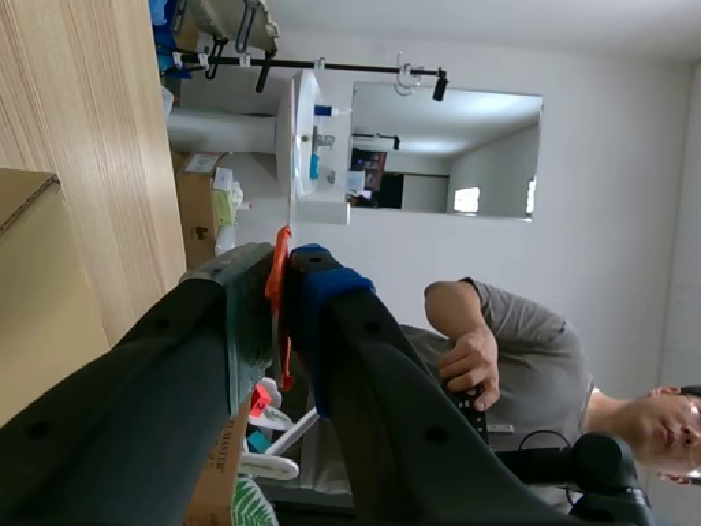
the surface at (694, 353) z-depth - 2.42 m.
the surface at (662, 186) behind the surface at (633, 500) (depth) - 1.69 m.
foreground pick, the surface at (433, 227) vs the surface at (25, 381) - The surface at (25, 381).
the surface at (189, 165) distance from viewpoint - 2.05 m.
